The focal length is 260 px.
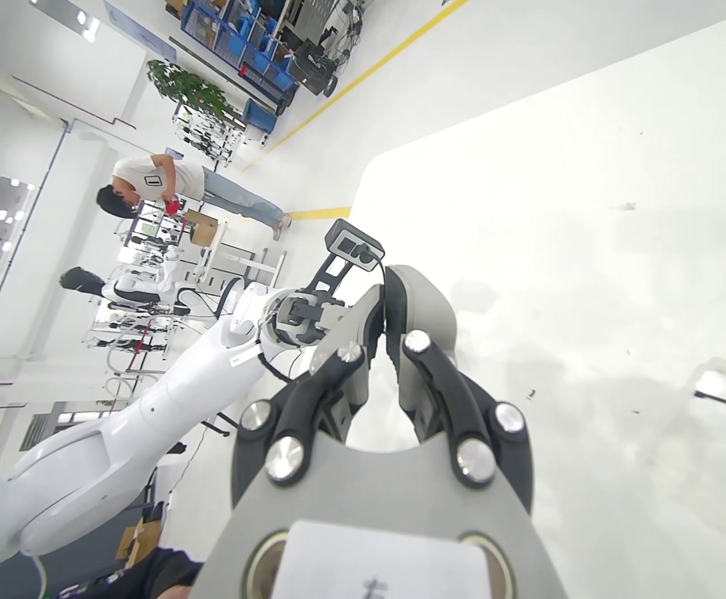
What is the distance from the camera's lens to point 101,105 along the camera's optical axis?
169.81 inches

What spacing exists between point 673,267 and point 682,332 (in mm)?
55

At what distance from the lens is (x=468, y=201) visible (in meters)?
0.39

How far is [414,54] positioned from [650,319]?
8.373ft

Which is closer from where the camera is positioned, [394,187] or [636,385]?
[636,385]

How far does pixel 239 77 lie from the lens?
4136 mm

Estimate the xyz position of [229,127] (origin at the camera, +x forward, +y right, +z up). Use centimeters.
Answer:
(476.1, -293.2, 288.0)

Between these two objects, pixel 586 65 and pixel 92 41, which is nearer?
pixel 586 65

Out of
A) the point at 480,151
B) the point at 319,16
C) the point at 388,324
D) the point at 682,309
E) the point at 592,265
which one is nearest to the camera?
the point at 388,324

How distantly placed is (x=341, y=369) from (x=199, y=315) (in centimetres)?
322.1

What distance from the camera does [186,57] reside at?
3.86 meters

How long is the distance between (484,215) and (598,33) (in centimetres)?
132.4

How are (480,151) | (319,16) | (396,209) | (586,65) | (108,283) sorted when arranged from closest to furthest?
(480,151) < (396,209) < (586,65) < (108,283) < (319,16)

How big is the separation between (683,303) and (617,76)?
267 mm

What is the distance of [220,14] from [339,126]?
2683 millimetres

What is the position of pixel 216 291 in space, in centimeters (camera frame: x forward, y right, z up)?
(289.0, -193.4, -12.9)

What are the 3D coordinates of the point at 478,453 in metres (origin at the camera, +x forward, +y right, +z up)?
(0.057, 0.021, -0.039)

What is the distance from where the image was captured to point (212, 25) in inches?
137.67

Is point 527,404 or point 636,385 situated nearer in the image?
point 636,385

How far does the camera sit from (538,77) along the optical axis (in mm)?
1152

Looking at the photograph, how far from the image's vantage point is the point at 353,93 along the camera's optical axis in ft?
8.76

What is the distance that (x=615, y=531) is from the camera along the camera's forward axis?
194 millimetres

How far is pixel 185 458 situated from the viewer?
10.379 feet
